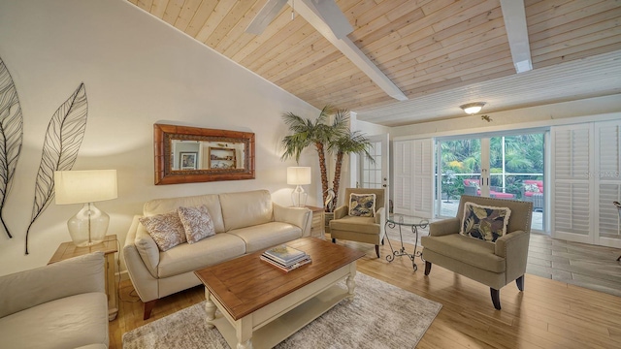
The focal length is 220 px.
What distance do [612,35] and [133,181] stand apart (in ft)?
17.2

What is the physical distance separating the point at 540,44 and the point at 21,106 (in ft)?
17.0

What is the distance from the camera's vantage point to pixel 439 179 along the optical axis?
214 inches

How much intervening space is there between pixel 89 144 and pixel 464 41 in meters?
4.22

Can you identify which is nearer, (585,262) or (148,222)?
(148,222)

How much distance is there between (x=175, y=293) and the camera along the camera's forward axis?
88.7 inches

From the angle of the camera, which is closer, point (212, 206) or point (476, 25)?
point (476, 25)

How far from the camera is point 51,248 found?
2201 mm

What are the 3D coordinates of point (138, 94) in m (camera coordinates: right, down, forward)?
(-2.04, -0.95, 2.61)

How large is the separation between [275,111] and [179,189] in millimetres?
2001

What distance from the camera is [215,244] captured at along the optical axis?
2340 millimetres

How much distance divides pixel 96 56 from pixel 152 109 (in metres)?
0.68

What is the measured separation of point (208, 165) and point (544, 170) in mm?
6114

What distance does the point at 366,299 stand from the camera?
7.04 ft

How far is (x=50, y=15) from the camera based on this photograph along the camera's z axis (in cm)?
216

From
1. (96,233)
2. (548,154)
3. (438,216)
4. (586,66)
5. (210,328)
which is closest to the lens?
(210,328)

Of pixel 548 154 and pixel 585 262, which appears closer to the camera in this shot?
pixel 585 262

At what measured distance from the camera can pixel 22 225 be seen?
2084 millimetres

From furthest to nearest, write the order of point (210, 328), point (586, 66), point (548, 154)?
1. point (548, 154)
2. point (586, 66)
3. point (210, 328)

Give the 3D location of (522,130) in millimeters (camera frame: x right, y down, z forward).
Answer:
(4046, -842, 4207)

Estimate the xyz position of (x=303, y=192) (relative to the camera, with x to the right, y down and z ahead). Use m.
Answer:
(-0.13, 0.32, 3.99)

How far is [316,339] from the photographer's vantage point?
1649mm

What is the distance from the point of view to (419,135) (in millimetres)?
5305
